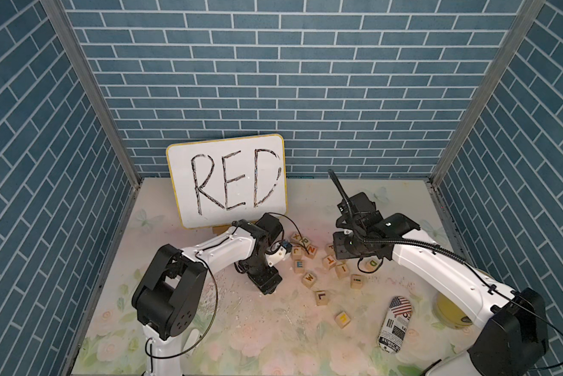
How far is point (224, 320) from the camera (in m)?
0.887
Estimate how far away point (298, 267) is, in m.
0.964
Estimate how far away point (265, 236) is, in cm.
71.0
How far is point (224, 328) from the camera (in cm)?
87.0
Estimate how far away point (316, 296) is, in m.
0.919
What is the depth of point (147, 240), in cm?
109.6
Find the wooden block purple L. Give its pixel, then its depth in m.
(322, 297), 0.897 m
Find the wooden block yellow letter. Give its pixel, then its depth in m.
(342, 319), 0.858 m
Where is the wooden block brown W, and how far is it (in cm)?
(308, 278), 93.7 cm
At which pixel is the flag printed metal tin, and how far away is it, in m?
(400, 310), 0.876 m
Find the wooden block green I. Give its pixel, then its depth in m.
(356, 279), 0.938 m
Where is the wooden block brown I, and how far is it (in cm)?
(342, 270), 96.0 cm
